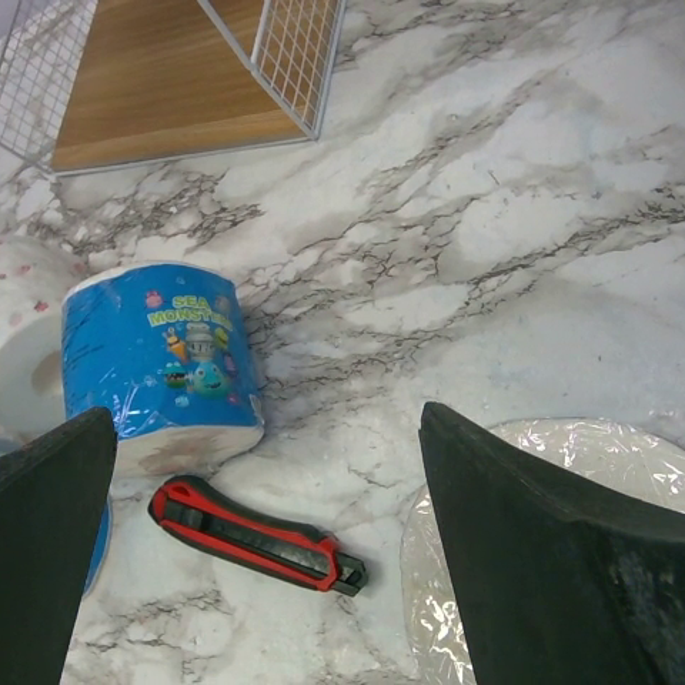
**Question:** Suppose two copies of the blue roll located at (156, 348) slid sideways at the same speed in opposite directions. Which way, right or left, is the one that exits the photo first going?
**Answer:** Left.

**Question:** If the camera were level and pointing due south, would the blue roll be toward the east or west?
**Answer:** East.

